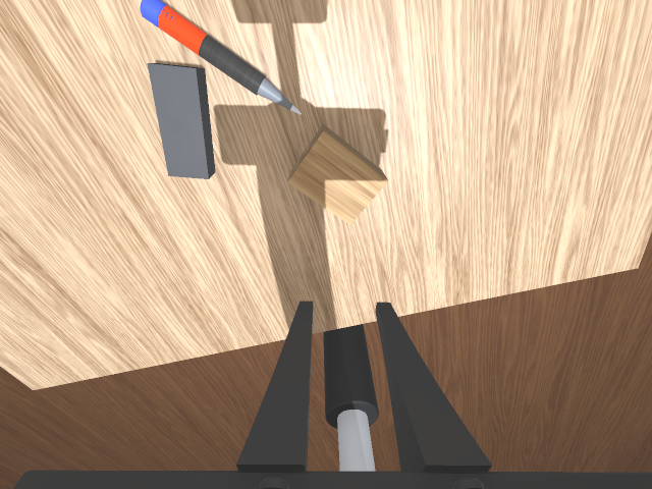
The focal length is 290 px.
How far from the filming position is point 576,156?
28.6 cm

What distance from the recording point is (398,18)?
226 mm

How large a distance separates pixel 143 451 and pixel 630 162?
2501 mm

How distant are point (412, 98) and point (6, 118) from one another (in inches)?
13.99

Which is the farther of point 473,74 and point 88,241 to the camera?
point 88,241

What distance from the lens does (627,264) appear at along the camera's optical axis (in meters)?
0.36

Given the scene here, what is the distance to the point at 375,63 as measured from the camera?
241 mm

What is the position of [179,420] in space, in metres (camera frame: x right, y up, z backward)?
(-0.820, -0.986, -1.638)

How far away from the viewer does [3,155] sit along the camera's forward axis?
27.2cm

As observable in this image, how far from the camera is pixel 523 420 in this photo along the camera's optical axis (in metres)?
1.73

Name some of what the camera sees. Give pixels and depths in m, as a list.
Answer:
- marker [211,51]: 0.220 m
- block [336,175]: 0.256 m

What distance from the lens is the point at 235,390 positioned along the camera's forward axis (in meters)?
1.51

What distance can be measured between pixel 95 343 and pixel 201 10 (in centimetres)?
43.0

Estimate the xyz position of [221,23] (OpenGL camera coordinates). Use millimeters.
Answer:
(-80, 170, -225)

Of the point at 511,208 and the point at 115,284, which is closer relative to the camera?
the point at 511,208

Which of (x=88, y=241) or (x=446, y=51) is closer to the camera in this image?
(x=446, y=51)

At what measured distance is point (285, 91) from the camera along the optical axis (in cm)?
25.0

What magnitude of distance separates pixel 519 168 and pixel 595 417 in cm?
229.8
